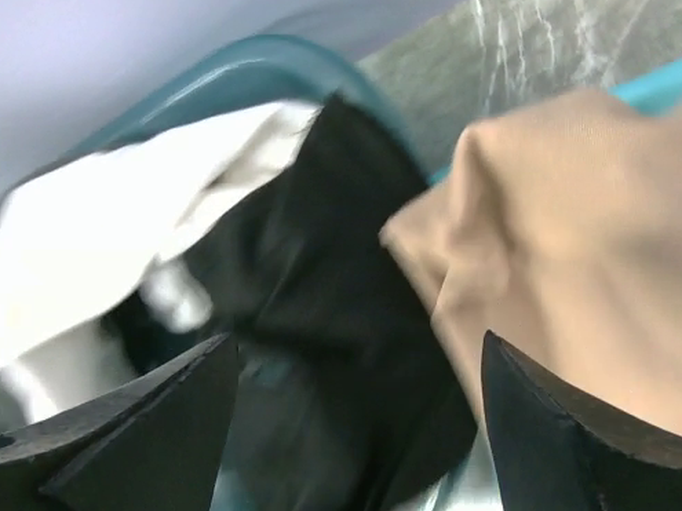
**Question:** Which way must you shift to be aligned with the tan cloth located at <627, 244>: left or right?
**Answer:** Right.

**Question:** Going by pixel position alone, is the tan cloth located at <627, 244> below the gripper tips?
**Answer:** No.

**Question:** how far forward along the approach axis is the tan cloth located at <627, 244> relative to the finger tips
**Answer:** 4.8 centimeters.

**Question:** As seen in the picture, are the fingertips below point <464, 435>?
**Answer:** No.

